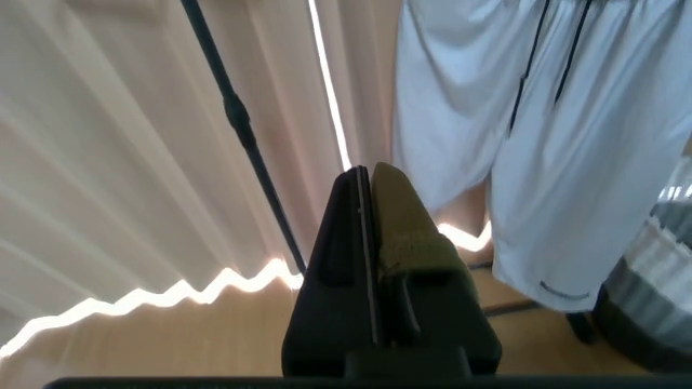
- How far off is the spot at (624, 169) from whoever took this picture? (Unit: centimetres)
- 51 centimetres
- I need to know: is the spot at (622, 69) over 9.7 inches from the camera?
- yes
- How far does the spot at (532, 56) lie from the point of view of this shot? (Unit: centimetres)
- 51 centimetres
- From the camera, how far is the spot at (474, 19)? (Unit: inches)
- 21 inches
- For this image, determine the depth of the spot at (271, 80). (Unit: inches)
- 31 inches
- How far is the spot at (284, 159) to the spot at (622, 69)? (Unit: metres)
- 0.71 metres
